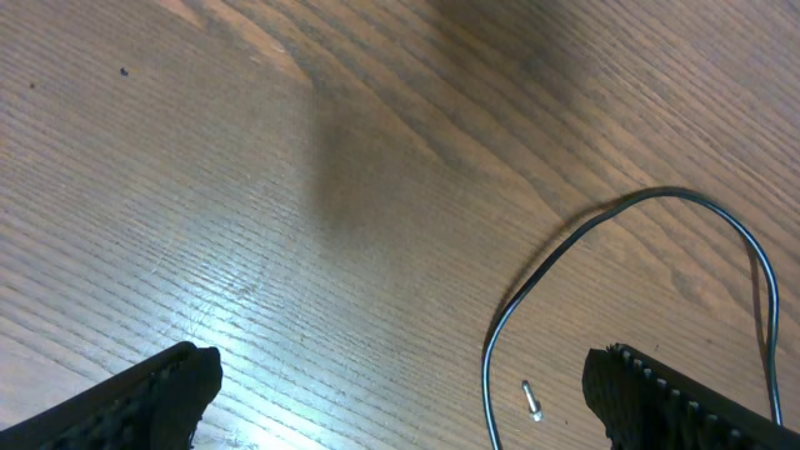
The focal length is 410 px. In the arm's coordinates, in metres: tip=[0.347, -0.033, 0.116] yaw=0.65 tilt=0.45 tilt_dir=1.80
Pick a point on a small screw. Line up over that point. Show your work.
Small screw: at (534, 405)
Where the gripper would land: (356, 277)
Offset right in the picture ≈ 0.106 m
Offset up in the picture ≈ -0.079 m
Picture right, in the arm's axes = (cos(yaw), sin(yaw)) = (cos(0.65), sin(0.65)) = (0.796, 0.605)
Picture up, in the arm's axes = (-sin(yaw), cos(yaw)) = (-0.605, 0.796)
Move = offset right × picture right + offset up × picture up = 0.106 × (0.796, 0.605) + (-0.079) × (-0.605, 0.796) = (0.132, 0.001) m
Goal = tip + move = (0.347, -0.033) + (0.132, 0.001) = (0.479, -0.032) m
Distance to move = √(0.132² + 0.001²) = 0.132 m
Lined up already (within 0.02 m)? 0.132 ≥ 0.02, so no
